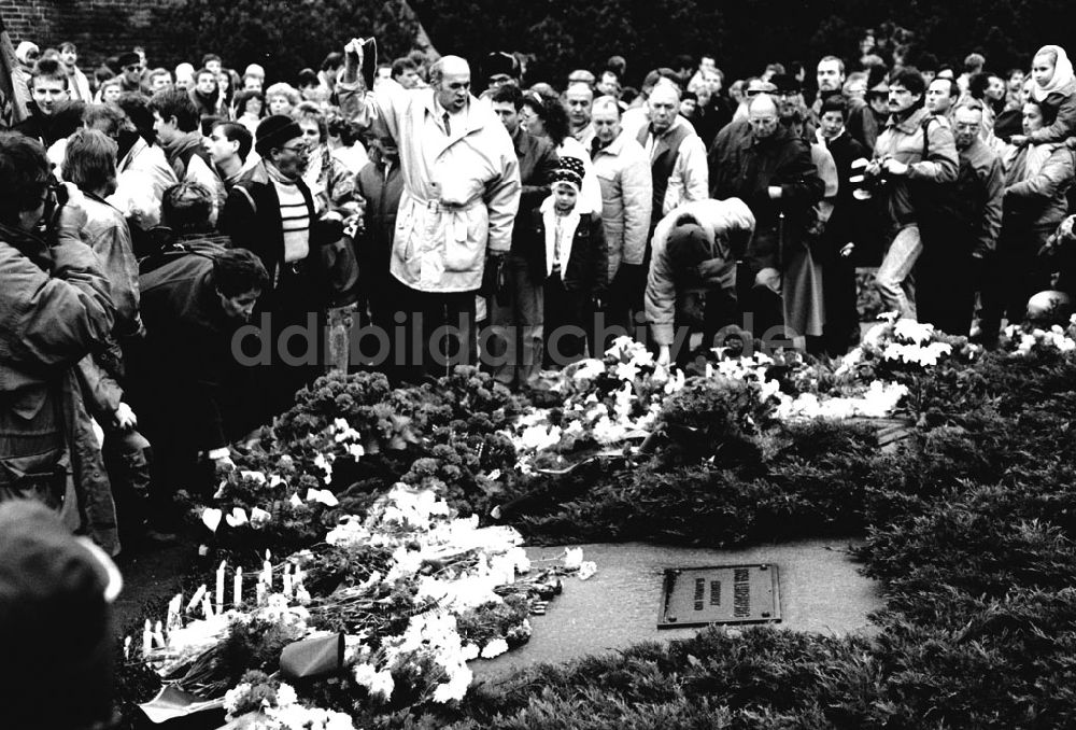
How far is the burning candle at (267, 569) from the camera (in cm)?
600.8
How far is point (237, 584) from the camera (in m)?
5.89
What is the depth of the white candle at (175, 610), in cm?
574.4
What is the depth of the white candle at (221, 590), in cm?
589.1
